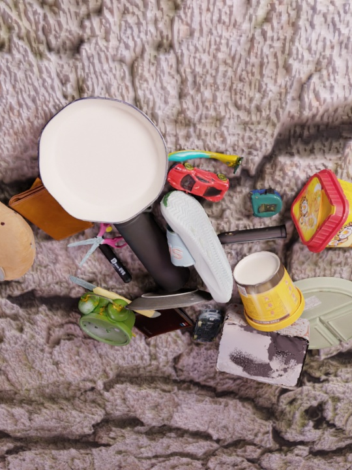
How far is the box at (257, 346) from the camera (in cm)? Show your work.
Opposite edges: (220, 338), (305, 357)
True size across the line of sight ≈ 18.5 cm
Size in pixels = √((305 − 220)² + (357 − 338)²) = 87 px
Focal length ≈ 600 px
Depth = focal length × true size / size in pixels = 600 × 18.5 / 87 = 127.6 cm
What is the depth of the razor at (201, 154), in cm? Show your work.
Opposite edges: (170, 152), (240, 165)
True size across the line of sight ≈ 11.6 cm
Size in pixels = √((240 − 170)² + (165 − 152)²) = 71 px
Depth = focal length × true size / size in pixels = 600 × 11.6 / 71 = 98.0 cm
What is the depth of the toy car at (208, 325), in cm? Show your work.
Opposite edges: (208, 309), (208, 342)
True size across the line of sight ≈ 7.2 cm
Size in pixels = 342 − 309 = 33 px
Depth = focal length × true size / size in pixels = 600 × 7.2 / 33 = 130.9 cm
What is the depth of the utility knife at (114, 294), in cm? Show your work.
Opposite edges: (69, 277), (157, 316)
True size across the line of sight ≈ 20.2 cm
Size in pixels = √((157 − 69)² + (316 − 277)²) = 96 px
Depth = focal length × true size / size in pixels = 600 × 20.2 / 96 = 126.2 cm
